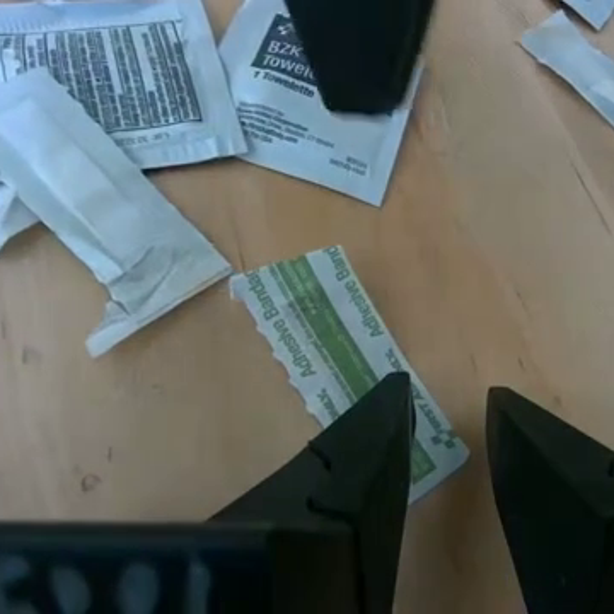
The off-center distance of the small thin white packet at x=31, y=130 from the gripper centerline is 2.9 inches to the left.
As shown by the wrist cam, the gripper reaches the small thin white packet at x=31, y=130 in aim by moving up.
